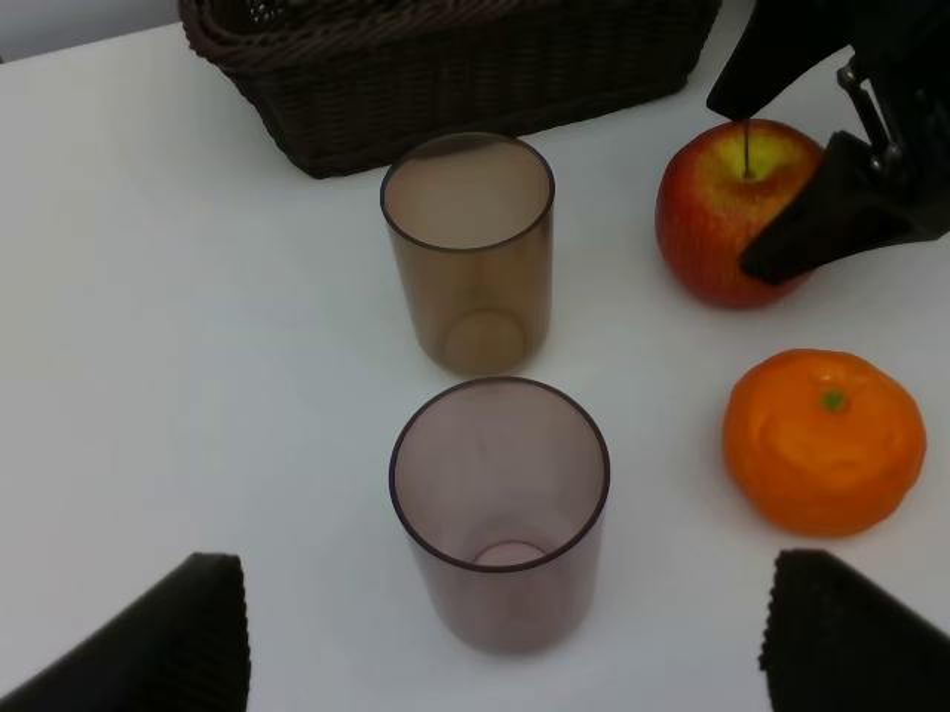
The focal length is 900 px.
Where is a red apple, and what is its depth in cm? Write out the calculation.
Position in the image: (729, 224)
Endpoints: (721, 307), (747, 122)
Size in pixels = √((747 - 721)² + (307 - 122)²) = 187 px
Actual size ≈ 8.4 cm
Distance = focal length · actual size / size in pixels = 900 · 8.4 / 187 = 40.4 cm
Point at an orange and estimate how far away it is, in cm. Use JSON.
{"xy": [823, 441], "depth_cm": 33.0}
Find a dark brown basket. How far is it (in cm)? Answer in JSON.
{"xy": [446, 73], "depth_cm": 46.2}
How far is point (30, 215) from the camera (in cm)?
49.2
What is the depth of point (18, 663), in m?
0.348
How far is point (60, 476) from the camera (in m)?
0.396
